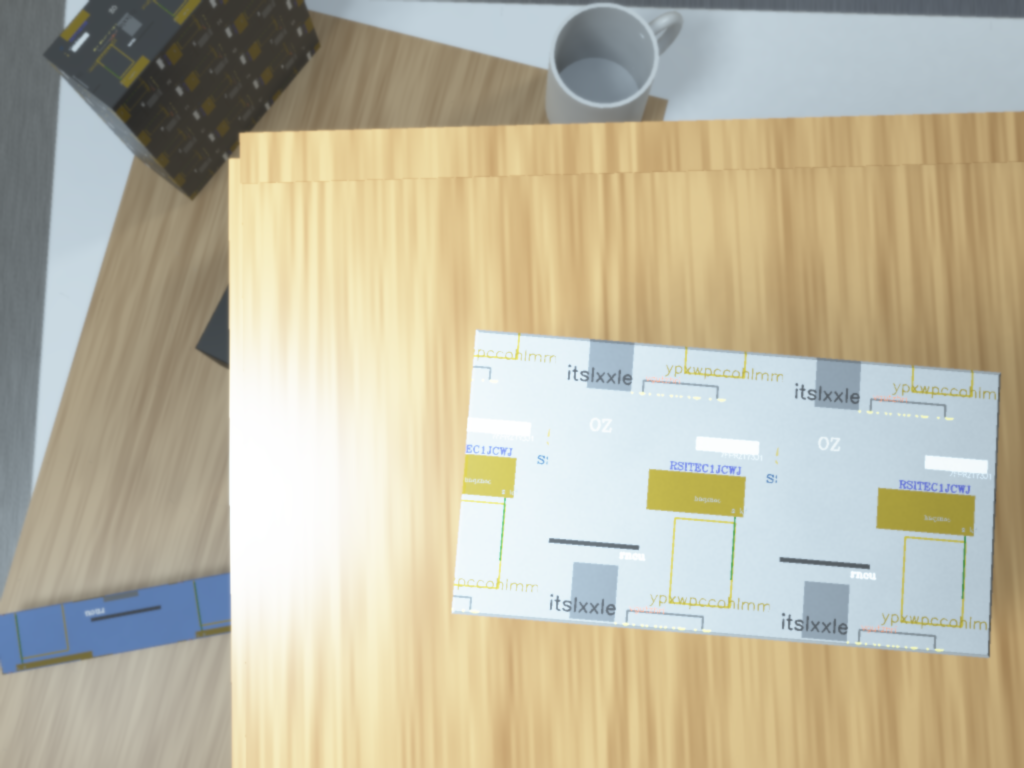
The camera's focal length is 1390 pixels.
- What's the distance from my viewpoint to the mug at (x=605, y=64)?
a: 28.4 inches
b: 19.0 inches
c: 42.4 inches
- c: 42.4 inches
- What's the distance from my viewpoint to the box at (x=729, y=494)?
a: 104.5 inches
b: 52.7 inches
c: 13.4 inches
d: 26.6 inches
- c: 13.4 inches
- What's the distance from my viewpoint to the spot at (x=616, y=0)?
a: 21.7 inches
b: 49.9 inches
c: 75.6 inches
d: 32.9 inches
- c: 75.6 inches
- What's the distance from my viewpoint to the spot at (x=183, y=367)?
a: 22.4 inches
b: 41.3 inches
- b: 41.3 inches
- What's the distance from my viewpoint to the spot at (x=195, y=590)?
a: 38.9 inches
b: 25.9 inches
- a: 38.9 inches
